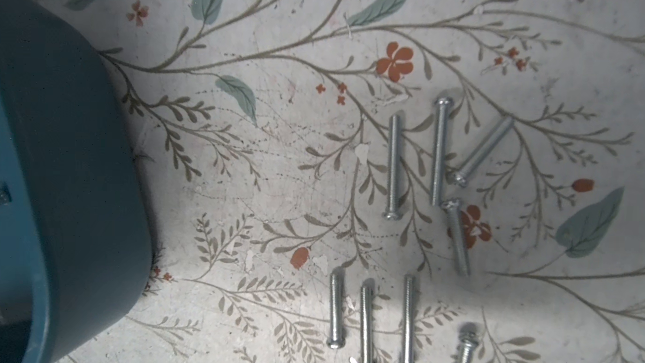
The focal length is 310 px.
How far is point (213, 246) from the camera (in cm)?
15.9
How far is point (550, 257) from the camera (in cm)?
13.9
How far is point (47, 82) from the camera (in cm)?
11.2
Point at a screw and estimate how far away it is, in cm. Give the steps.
Location: (479, 155)
Edge pixels: (455, 183), (513, 119)
Size in the image = √((513 - 455)² + (183 - 119)²) = 86 px
Real size ≈ 3.4 cm
Depth = focal length · real size / size in the image = 310 · 3.4 / 86 = 12.3 cm
